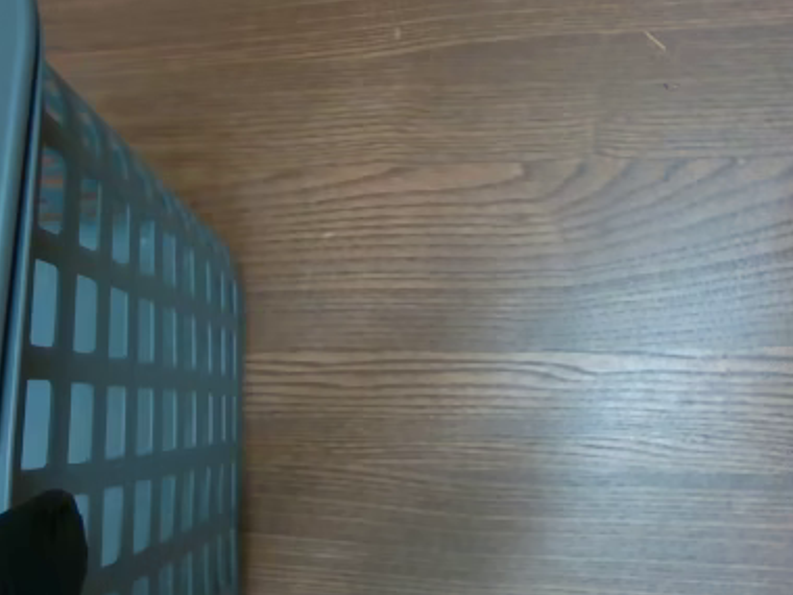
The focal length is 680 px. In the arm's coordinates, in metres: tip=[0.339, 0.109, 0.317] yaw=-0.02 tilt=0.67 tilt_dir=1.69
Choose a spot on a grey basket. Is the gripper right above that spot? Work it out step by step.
Grey basket: at (1, 289)
Going straight down, the gripper lands at: (489, 453)
Error right in the image: about -0.106 m
Error up in the image: about 0.045 m
Image right, in the arm's axes = (cos(yaw), sin(yaw)) = (cos(-0.02), sin(-0.02)) = (1.000, -0.020)
Image up, in the arm's axes = (-sin(yaw), cos(yaw)) = (0.020, 1.000)
Move = error right * image right + error up * image up = -0.106 * (1.000, -0.020) + 0.045 * (0.020, 1.000) = (-0.105, 0.047) m
Goal = tip + move = (0.339, 0.109) + (-0.105, 0.047) = (0.234, 0.156) m
Distance to move = sqrt((-0.105)^2 + 0.047^2) = 0.115 m
Lined up (within 0.02 m)? 0.115 >= 0.02, so no
